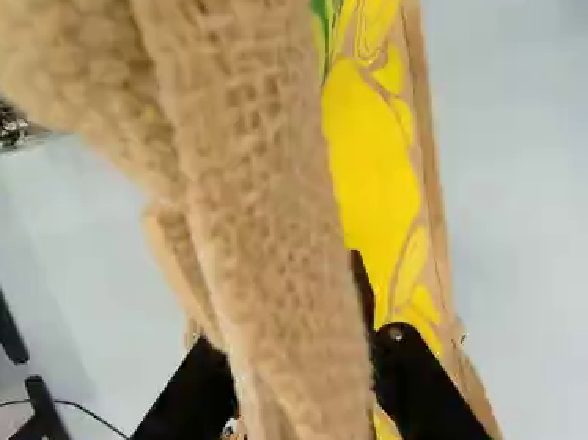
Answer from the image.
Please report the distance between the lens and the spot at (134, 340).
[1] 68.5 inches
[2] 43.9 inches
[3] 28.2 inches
1
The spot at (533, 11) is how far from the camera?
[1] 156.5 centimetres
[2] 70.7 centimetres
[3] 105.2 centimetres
3
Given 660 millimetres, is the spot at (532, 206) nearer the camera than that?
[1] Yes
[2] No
2
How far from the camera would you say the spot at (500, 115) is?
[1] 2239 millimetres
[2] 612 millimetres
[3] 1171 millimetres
3
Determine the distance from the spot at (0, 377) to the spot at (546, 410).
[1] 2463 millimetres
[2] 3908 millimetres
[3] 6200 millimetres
1
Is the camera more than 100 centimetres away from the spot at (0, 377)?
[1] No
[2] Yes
2
